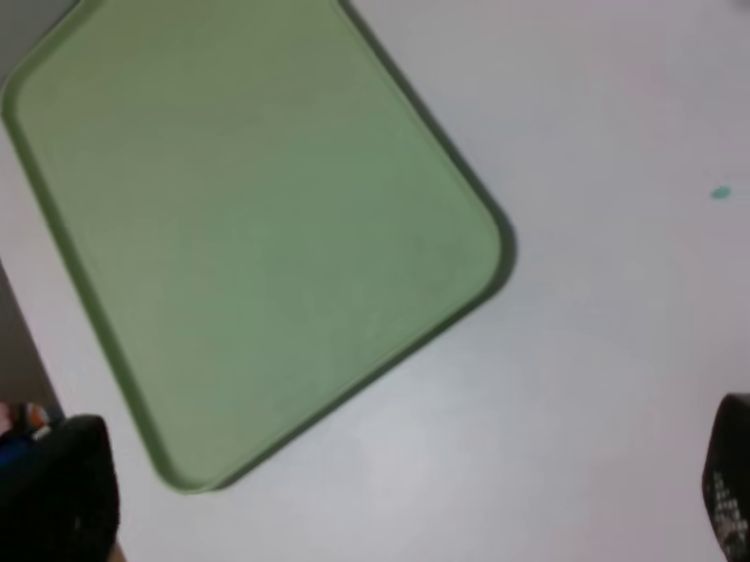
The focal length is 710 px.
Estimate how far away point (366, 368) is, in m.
0.42
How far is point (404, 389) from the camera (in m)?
0.42
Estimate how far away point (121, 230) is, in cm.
51.1
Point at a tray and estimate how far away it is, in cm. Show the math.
Location: (259, 224)
Endpoints: (80, 296), (394, 70)
Size in pixels = √((394 - 80)² + (296 - 70)²) = 387 px
True size ≈ 27.1 cm
Distance from the camera = focal length × true size / size in pixels = 710 × 27.1 / 387 = 49.7 cm
